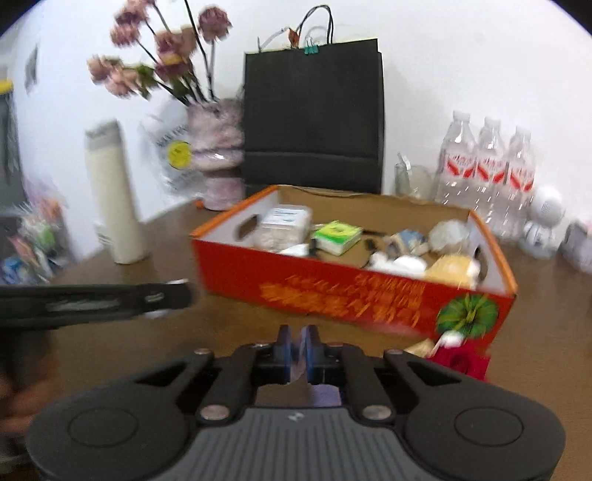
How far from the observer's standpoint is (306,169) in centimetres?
44.5

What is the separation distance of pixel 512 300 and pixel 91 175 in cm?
52.6

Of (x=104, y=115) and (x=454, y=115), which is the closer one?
(x=454, y=115)

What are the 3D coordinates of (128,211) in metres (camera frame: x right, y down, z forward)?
(-0.258, -0.083, 0.356)

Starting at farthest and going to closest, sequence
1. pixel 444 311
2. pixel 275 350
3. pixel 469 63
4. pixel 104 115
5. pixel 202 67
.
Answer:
pixel 104 115
pixel 202 67
pixel 469 63
pixel 444 311
pixel 275 350

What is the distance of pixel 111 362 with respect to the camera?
0.21 m

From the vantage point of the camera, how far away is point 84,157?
2.797 feet

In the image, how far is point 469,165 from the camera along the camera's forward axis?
381 millimetres

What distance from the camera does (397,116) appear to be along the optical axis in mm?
434

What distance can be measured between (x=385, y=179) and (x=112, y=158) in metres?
0.48

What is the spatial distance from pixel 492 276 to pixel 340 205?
0.26 m

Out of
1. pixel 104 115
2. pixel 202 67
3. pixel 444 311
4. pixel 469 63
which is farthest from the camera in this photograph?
pixel 104 115

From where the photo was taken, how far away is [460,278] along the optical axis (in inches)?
8.80

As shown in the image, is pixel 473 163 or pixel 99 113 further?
pixel 99 113

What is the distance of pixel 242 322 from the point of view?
270 mm

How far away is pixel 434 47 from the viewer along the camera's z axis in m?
0.33

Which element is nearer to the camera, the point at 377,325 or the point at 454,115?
the point at 377,325

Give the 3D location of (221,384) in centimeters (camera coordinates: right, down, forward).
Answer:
(-2.1, 3.3, 6.9)

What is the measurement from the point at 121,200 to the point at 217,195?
23.4 cm

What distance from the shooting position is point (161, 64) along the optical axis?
331 millimetres

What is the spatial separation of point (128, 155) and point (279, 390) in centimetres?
90.2

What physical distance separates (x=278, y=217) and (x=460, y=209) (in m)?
0.28

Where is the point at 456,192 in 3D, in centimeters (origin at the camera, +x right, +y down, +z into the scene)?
(28.0, -13.1, 41.6)
